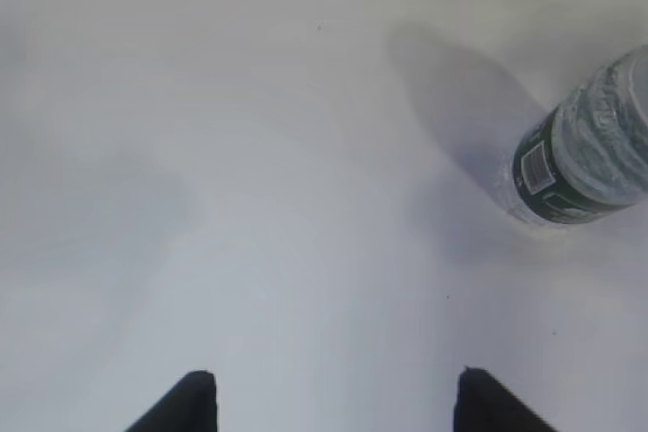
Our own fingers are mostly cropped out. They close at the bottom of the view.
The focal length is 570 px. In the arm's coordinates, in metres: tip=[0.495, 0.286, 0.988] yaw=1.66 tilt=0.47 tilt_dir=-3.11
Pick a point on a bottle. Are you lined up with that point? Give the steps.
Bottle: at (617, 145)
Where the gripper would land: (320, 354)
Error right in the picture: about 0.114 m
Error up in the picture: about 0.089 m
Picture right, in the arm's axes = (cos(yaw), sin(yaw)) = (cos(1.66), sin(1.66)) = (-0.089, 0.996)
Picture up, in the arm's axes = (-sin(yaw), cos(yaw)) = (-0.996, -0.089)
Move = error right * picture right + error up * picture up = 0.114 * (-0.089, 0.996) + 0.089 * (-0.996, -0.089) = (-0.099, 0.106) m
Goal = tip + move = (0.495, 0.286) + (-0.099, 0.106) = (0.396, 0.392) m
Distance to move = sqrt((-0.099)^2 + 0.106^2) = 0.145 m
Lined up (within 0.02 m)? 0.145 >= 0.02, so no
